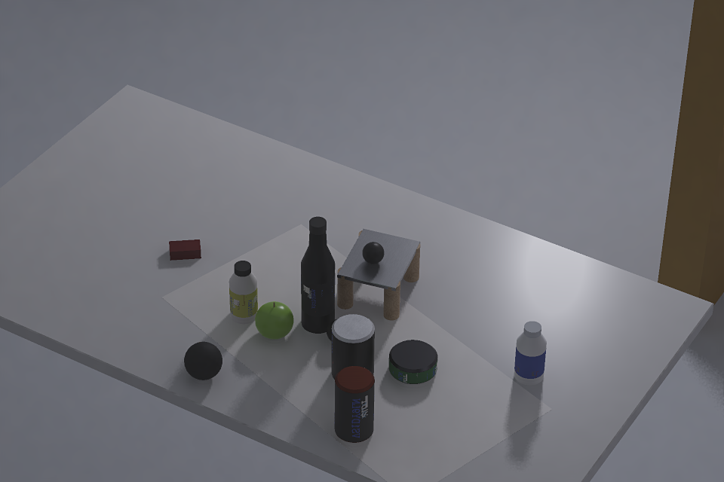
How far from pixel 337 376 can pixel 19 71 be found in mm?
2513

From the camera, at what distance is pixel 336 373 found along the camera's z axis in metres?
3.498

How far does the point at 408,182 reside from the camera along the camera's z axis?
5362mm

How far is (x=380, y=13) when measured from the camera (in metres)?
5.980

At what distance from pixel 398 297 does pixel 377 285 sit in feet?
0.147

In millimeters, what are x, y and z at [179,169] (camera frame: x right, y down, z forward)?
(-359, -141, 4130)

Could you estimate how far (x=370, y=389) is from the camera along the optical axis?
3.475 m

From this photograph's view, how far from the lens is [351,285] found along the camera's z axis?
3779 millimetres

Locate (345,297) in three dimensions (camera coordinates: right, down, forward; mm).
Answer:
(-29, 101, 3789)

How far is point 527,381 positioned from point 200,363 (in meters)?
0.566

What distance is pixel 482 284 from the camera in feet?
12.685

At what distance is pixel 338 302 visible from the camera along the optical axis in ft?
12.487

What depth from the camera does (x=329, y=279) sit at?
12.088 feet

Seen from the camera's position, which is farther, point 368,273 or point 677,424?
point 677,424

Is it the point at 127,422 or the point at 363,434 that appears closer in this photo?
the point at 363,434

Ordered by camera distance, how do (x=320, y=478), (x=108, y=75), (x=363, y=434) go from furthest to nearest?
1. (x=108, y=75)
2. (x=320, y=478)
3. (x=363, y=434)

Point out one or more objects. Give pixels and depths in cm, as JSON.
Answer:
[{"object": "ball", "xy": [203, 361], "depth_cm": 361.2}]

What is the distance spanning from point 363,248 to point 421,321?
6.58 inches
